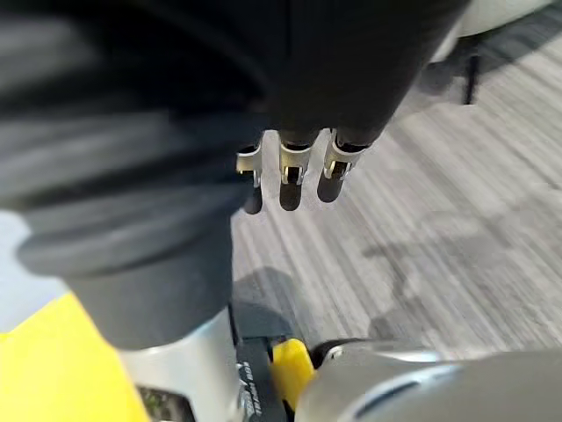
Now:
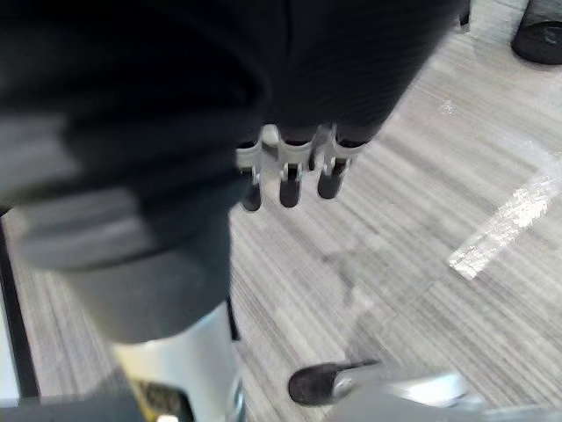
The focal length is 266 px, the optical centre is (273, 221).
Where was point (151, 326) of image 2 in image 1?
on the gripper
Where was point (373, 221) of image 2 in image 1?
[541, 168]
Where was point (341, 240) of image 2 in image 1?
[489, 186]
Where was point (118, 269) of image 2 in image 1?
on the gripper
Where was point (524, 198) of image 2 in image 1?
out of view
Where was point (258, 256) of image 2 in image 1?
[377, 193]
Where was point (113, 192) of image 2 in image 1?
on the gripper
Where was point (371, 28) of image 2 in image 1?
on the gripper
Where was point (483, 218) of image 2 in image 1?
out of view
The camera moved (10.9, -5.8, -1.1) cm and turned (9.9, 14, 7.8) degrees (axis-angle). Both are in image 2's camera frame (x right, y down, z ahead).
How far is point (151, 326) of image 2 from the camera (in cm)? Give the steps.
Same point in image 1: it moves with the camera, so can't triangulate
Estimated depth ≈ 5.9 cm
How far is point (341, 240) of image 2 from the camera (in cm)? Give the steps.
Same point in image 1: (489, 186)
Lens distortion: small
With the camera's turn undone = (489, 186) rotated by (-9.9, -14, -7.8) degrees = (393, 213)
Shift in x = 393 − 341 = 52 px
Pixels from centre = 393 − 273 = 120 px
Depth = (focal length × move right − pixels from centre × move ahead) ÷ shift = (266 × 10.9 − 120 × (-1.1)) ÷ 52 = (2899.4 − (-132)) ÷ 52 = 3031.4 ÷ 52 = 58.3 cm
